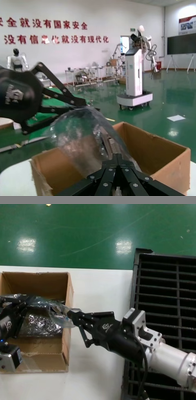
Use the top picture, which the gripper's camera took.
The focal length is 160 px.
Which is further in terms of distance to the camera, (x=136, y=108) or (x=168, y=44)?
(x=168, y=44)

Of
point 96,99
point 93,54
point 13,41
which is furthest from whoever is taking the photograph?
point 93,54

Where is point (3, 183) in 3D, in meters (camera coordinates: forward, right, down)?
(0.563, -0.326, 0.294)

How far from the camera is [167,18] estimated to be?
7.384 meters

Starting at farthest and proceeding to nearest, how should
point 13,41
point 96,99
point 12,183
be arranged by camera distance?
1. point 13,41
2. point 96,99
3. point 12,183

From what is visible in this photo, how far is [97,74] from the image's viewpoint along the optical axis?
20.378 ft

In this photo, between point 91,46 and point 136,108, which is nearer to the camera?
point 136,108

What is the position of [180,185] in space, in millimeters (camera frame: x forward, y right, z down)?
(360, 194, 206)

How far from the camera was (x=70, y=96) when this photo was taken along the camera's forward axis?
0.266 m

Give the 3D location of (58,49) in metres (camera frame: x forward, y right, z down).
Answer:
(5.934, -1.447, -1.781)

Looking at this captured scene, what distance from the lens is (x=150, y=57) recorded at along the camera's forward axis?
319.4 cm

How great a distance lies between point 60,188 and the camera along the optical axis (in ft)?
1.521

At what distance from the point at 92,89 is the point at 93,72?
75.1 centimetres

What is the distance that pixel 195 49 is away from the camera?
21.297 feet

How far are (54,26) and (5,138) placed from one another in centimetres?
450.9

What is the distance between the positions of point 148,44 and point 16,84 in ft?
10.526

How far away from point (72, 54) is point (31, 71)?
6182mm

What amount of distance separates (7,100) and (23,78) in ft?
0.127

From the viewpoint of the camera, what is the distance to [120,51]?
685.1 centimetres

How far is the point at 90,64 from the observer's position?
21.250ft

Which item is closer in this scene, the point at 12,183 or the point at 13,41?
the point at 12,183

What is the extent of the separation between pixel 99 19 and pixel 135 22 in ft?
5.617

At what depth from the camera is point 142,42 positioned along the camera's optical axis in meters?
3.090
